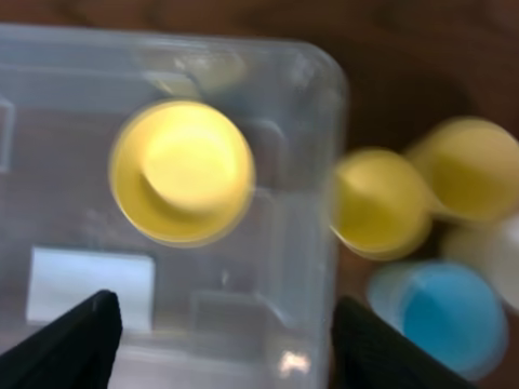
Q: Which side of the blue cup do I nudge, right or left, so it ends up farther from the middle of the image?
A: left
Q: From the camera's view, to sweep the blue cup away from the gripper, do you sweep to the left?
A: no
